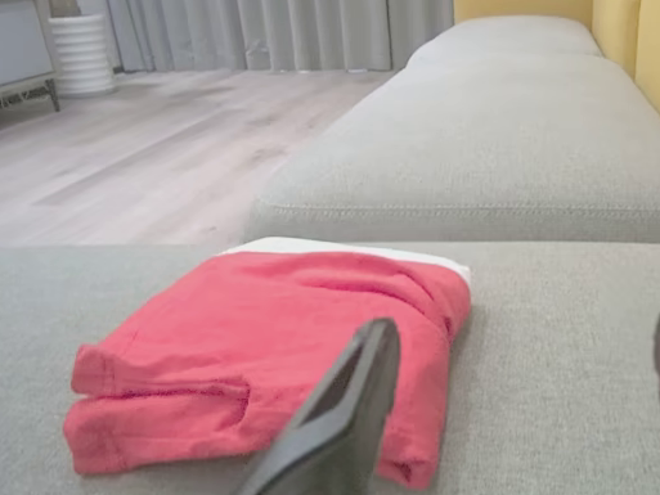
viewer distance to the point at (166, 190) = 199.5 cm.
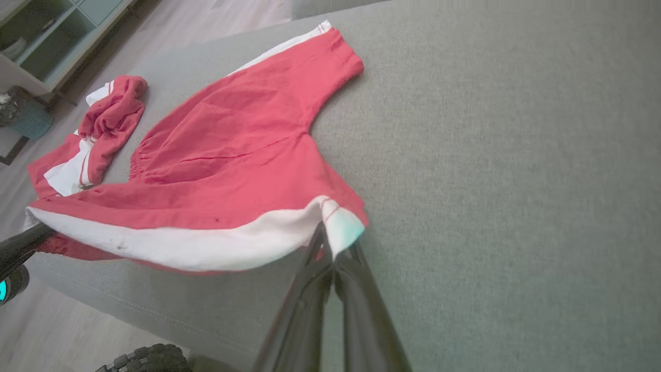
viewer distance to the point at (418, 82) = 25.7 cm.
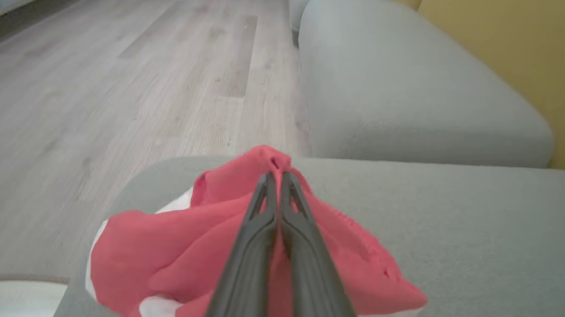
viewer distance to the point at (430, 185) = 39.8 cm.
